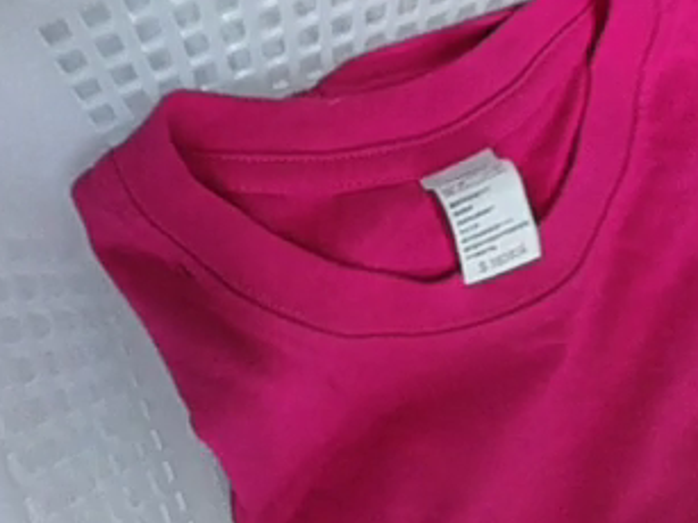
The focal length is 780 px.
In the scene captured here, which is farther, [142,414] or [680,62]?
[680,62]

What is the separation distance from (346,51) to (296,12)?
0.029 metres

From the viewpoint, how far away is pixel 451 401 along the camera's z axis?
0.226 metres

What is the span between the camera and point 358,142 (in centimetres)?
21.9

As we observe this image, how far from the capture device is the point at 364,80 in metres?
0.231

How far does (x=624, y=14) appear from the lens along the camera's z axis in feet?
0.750

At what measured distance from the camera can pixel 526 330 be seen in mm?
230

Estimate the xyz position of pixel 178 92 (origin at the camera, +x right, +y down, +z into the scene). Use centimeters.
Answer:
(-4.7, -4.7, 20.7)

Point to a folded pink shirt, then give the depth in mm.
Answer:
[524,349], 230 mm

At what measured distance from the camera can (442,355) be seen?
0.742 feet

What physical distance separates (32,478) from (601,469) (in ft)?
0.544

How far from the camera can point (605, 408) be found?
23.4 cm

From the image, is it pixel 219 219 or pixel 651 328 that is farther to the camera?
pixel 651 328

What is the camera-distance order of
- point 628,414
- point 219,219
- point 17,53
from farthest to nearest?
point 628,414 → point 219,219 → point 17,53

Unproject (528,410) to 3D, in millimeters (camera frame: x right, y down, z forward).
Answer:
(54, 45, 228)

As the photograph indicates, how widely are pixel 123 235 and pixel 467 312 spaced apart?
10.1cm

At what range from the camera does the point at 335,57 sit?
22.5 cm

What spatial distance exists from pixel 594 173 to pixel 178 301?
0.442 ft
